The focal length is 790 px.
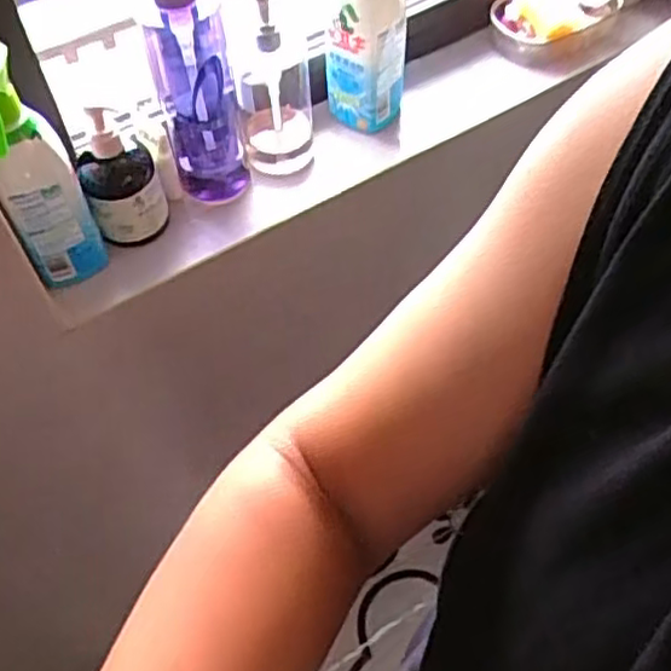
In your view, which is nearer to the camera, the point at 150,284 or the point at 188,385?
the point at 150,284

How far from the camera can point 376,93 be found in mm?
752

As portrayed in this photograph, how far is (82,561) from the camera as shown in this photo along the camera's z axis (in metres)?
0.99

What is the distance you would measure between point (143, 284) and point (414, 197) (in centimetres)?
30.4

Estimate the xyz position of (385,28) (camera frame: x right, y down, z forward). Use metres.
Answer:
(0.045, -0.281, 0.706)

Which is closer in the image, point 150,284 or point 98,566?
point 150,284

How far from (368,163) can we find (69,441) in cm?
42.7

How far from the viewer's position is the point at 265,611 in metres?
0.35

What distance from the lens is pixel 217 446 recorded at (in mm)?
1009

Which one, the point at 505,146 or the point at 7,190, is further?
the point at 505,146

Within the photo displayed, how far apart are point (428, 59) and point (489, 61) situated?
0.07 m

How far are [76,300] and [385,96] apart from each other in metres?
0.35

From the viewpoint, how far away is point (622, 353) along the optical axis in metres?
0.25

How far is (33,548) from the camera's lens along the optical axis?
36.34 inches

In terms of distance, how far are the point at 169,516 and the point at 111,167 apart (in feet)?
1.76

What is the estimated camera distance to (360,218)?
0.81m

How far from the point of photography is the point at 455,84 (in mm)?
821

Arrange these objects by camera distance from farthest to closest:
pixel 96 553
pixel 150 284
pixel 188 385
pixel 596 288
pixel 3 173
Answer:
pixel 96 553 → pixel 188 385 → pixel 150 284 → pixel 3 173 → pixel 596 288

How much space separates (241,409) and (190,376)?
0.13m

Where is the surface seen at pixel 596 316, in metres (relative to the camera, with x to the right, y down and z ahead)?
(0.084, -0.006, 0.255)

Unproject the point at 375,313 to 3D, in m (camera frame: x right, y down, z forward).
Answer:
(0.049, -0.028, 0.981)

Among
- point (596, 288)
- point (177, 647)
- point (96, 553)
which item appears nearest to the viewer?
point (596, 288)

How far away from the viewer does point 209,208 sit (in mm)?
751
